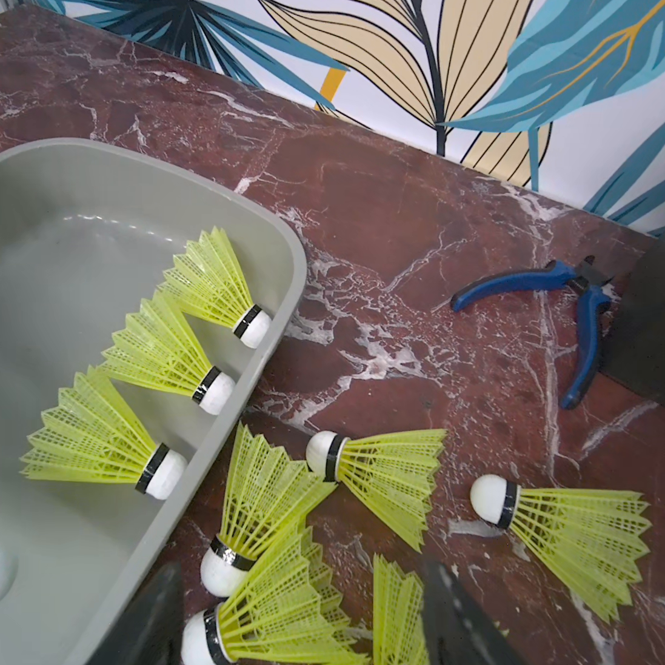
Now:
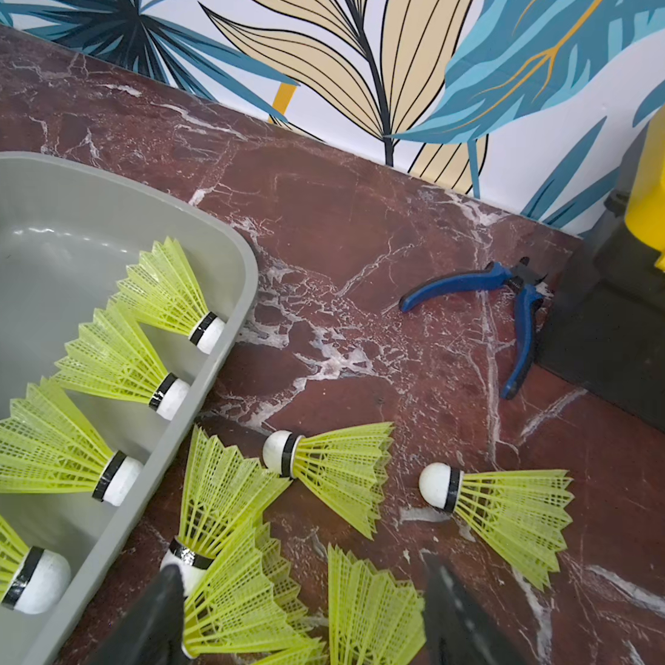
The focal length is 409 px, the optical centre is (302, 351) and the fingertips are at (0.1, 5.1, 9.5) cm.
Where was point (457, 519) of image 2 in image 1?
[511, 536]
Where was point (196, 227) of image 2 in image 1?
[243, 216]
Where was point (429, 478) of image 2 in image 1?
[482, 490]
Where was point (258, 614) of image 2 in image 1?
[303, 625]
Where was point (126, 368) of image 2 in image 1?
[171, 360]
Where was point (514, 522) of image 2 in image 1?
[579, 545]
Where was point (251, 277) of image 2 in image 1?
[300, 270]
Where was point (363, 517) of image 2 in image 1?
[411, 528]
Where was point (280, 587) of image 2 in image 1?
[322, 594]
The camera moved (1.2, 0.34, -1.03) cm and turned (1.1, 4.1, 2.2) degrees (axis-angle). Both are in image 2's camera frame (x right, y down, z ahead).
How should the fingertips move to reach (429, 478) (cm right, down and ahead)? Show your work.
Match in image 1: (482, 490)
Lens distortion: small
With the camera's turn undone = (482, 490) rotated by (-1.1, -4.1, -2.2) degrees = (454, 488)
Parallax in x = 454 - 429 = 25 px
Pixels from centre = 454 - 302 = 152 px
Depth = (focal length × move right - pixels from centre × move ahead) / parallax = (409 × 1.2 - 152 × (-1.03)) / 25 = (490.8 - (-156.56)) / 25 = 647.36 / 25 = 25.9 cm
Right of the camera ≈ 8.1 cm
Down from the camera ≈ 7.5 cm
Offset = (right, down, depth) - fingertips = (8.1, 7.5, 25.9) - (0.1, 5.1, 9.5) = (8.0, 2.4, 16.4) cm
Would the fingertips close on that exact spot? no
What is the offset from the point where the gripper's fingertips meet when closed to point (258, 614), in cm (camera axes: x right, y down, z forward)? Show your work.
Match in image 1: (303, 625)
Lens distortion: small
With the camera's turn undone = (303, 625) rotated by (-1.1, -4.1, -2.2) degrees = (284, 637)
Parallax in x = 284 - 258 = 26 px
Pixels from centre = 284 - 302 = -18 px
Depth = (focal length × move right - pixels from centre × move ahead) / parallax = (409 × 1.2 - (-18) × (-1.03)) / 26 = (490.8 - 18.54) / 26 = 472.26 / 26 = 18.2 cm
Right of the camera ≈ -1.9 cm
Down from the camera ≈ 10.9 cm
Offset = (right, down, depth) - fingertips = (-1.9, 10.9, 18.2) - (0.1, 5.1, 9.5) = (-2.0, 5.8, 8.7) cm
Would the fingertips close on that exact spot? no
